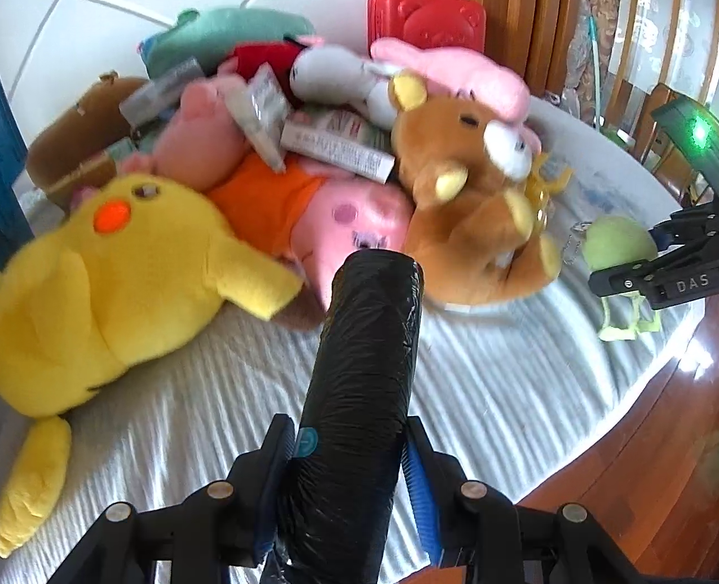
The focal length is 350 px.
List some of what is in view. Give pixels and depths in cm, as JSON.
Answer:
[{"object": "black plastic-wrapped roll", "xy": [356, 406], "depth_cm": 10.6}, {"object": "big yellow plush", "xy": [119, 292], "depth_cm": 15.7}, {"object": "white striped tablecloth", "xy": [485, 383], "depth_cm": 22.7}]

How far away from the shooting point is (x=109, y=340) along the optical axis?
163 mm

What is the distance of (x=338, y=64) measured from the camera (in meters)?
0.273

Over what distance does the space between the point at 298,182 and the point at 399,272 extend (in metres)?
0.144

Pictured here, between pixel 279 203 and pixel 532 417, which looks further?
pixel 279 203

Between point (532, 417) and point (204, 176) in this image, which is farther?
point (204, 176)

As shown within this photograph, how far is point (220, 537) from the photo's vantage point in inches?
2.23

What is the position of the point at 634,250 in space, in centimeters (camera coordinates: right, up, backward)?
(20.5, 3.9, -19.8)

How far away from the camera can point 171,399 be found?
0.703ft

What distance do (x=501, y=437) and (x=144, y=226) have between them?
0.848 ft

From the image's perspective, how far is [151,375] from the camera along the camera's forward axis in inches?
8.88

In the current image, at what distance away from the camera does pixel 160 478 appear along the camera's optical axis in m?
0.175

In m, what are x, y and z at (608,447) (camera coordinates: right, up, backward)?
(0.834, -0.472, -0.834)

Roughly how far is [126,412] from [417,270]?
227 millimetres

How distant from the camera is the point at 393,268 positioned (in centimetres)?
14.3

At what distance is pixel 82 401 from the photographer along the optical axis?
0.174 m

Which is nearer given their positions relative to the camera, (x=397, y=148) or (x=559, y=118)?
(x=397, y=148)
